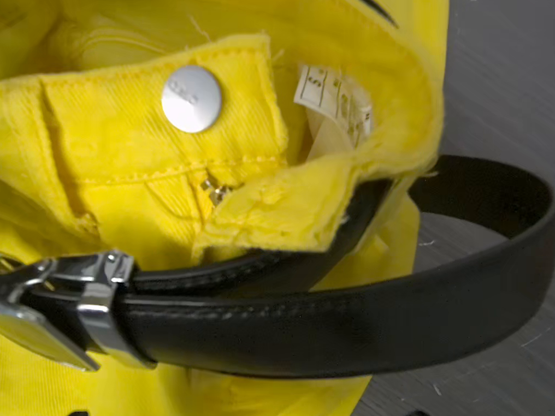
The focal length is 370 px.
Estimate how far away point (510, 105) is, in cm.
29.0
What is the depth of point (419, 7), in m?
0.275
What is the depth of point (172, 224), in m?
0.126
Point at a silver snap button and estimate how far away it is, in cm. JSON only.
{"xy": [191, 100], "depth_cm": 11.5}
